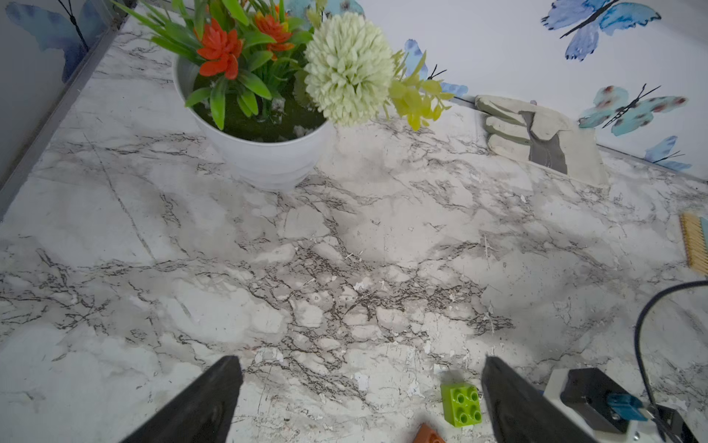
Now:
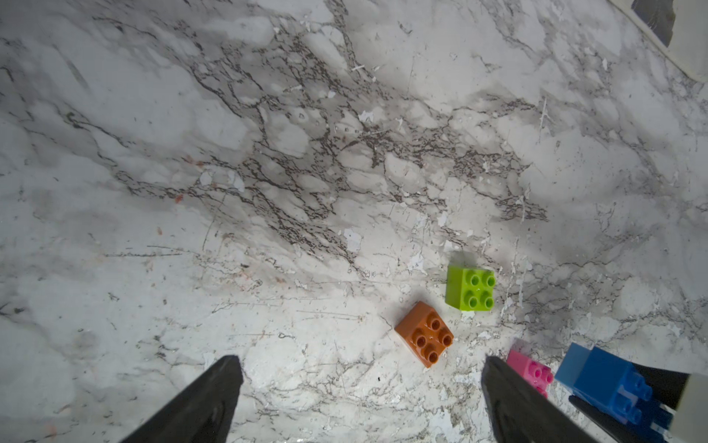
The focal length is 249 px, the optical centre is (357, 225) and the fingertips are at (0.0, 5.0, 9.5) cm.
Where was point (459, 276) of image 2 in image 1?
[449, 396]
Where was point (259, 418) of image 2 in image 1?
out of view
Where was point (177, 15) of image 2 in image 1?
[240, 258]
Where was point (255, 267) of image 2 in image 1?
[294, 419]
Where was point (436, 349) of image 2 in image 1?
out of view
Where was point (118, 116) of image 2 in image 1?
[206, 329]
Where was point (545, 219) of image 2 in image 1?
[512, 326]
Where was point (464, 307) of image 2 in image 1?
[458, 424]
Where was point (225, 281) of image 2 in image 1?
[274, 435]
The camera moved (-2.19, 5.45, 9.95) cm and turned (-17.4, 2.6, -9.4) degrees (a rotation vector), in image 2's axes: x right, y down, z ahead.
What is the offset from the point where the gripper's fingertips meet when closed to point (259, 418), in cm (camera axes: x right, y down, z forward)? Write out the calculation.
Same point in image 1: out of view, so can't triangulate
Estimated depth ≈ 17.3 cm
Right of the camera ≈ -6.8 cm
Down from the camera ≈ 12.6 cm
From the fingertips = (right, down, depth) - fingertips = (-6.8, 12.6, 17.3) - (0.0, 5.0, 9.5) = (-6.8, 7.6, 7.8) cm
Between the fingers? no
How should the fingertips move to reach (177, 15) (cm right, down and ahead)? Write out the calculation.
Same point in image 1: (240, 258)
Lens distortion: small, but non-square pixels can throw off triangulation
Estimated depth ≈ 15.6 cm
Right of the camera ≈ -11.3 cm
Down from the camera ≈ -12.4 cm
From the fingertips = (right, down, depth) - fingertips = (-11.3, -12.4, 15.6) - (0.0, 5.0, 9.5) = (-11.3, -17.4, 6.1) cm
Between the fingers? no
